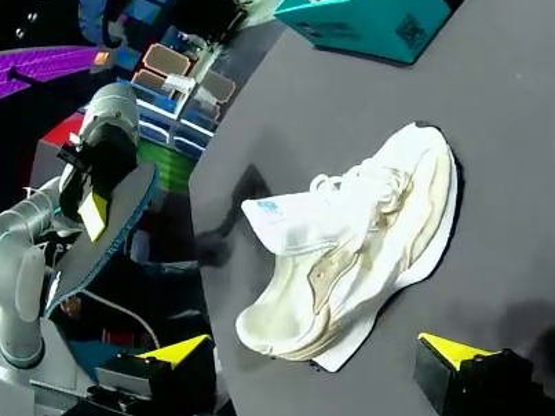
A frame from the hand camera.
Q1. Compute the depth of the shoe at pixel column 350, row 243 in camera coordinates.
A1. 22.3 cm.

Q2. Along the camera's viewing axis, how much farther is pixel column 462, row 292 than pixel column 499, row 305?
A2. 3.3 cm.

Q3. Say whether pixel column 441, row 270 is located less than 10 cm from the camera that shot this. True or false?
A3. False.

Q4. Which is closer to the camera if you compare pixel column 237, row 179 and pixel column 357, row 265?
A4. Pixel column 357, row 265.

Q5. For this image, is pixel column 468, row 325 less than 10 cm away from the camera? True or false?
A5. False.

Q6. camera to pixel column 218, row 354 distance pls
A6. 51.3 cm.

